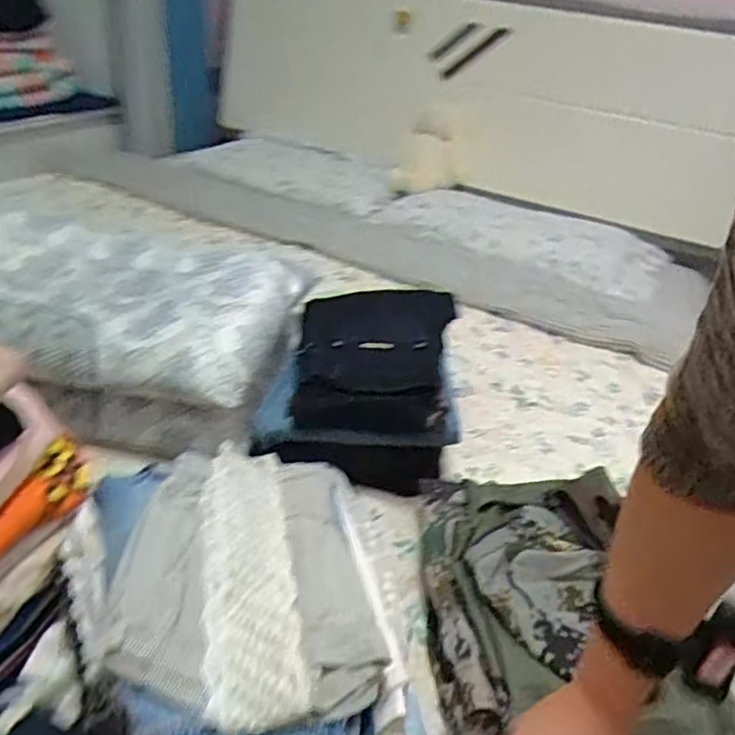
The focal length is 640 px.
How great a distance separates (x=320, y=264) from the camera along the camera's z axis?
143.2 cm

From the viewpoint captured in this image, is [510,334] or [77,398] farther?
[510,334]

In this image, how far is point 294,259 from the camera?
138.3cm

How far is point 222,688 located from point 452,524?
0.342m

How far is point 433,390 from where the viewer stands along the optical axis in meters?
0.864

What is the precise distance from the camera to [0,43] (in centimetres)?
152.6

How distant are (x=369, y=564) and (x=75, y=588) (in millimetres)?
290

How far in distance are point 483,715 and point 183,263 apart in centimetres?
78.0

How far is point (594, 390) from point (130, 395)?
0.804 meters

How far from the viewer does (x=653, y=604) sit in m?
0.431

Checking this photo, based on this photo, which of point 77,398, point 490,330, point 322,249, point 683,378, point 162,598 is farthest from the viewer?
point 322,249

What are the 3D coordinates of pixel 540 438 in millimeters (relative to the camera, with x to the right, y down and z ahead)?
(285, 116, 1047)

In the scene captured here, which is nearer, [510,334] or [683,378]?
[683,378]

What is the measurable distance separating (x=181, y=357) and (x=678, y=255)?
52.57 inches

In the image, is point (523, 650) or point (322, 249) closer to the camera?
point (523, 650)

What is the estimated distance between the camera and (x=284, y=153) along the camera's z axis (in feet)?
6.244

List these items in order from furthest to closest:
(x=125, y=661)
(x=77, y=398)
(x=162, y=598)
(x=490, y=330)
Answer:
(x=490, y=330) → (x=77, y=398) → (x=162, y=598) → (x=125, y=661)

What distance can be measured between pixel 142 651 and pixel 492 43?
5.169 feet

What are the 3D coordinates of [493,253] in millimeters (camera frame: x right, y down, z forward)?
(316, -284, 1590)

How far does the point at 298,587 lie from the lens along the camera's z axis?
0.600 meters

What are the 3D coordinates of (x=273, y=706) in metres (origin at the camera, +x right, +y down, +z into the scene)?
(-0.076, 0.273, 0.511)

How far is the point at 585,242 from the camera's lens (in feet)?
5.129

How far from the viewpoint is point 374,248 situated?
60.80 inches
